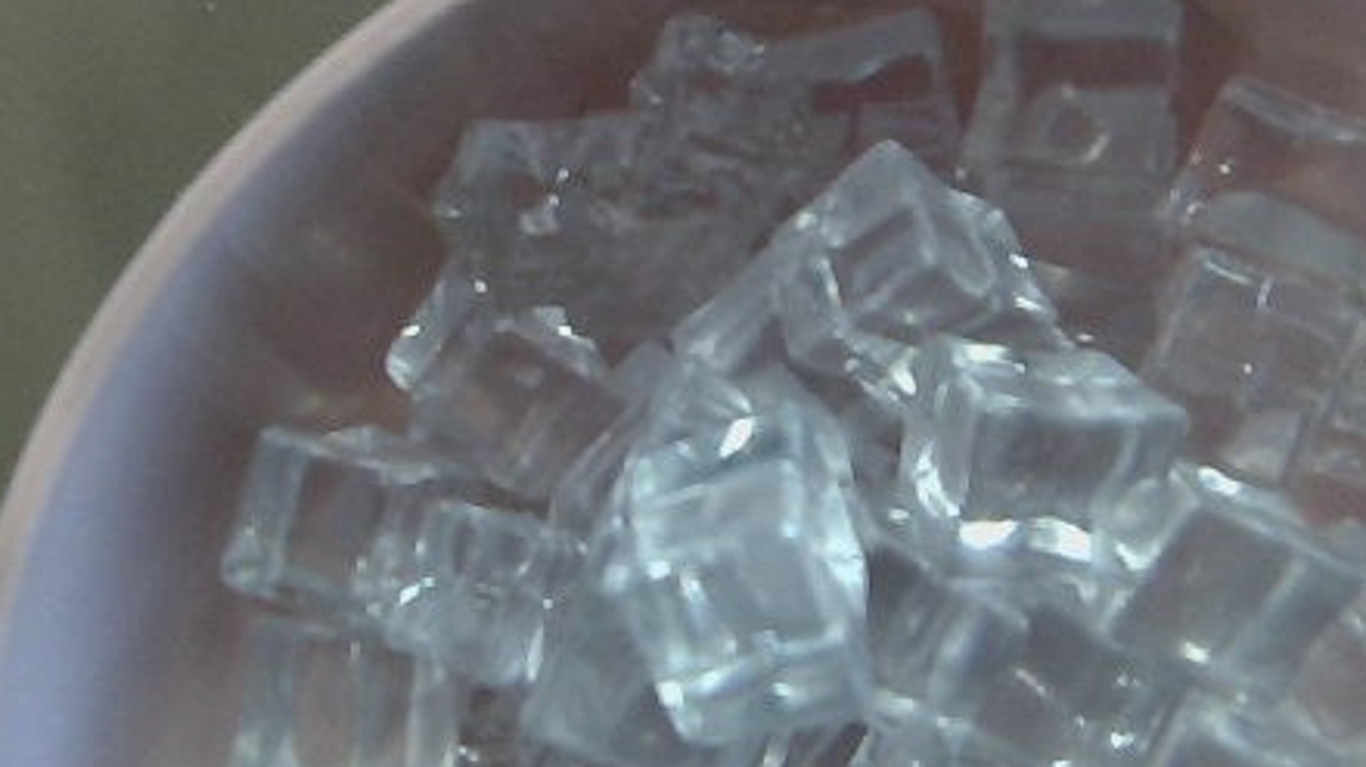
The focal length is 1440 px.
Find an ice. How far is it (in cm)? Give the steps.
Position in the image: (346, 718)
Opposite edges: (244, 701), (455, 754)
Size in the image = sqrt((455 - 244)^2 + (754 - 701)^2) = 218 px
Actual size ≈ 2.8 cm
Distance from the camera = focal length * actual size / size in the image = 1440 * 2.8 / 218 = 18.5 cm
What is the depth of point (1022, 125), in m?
0.18
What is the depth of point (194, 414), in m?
0.16
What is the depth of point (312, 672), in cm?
18.2
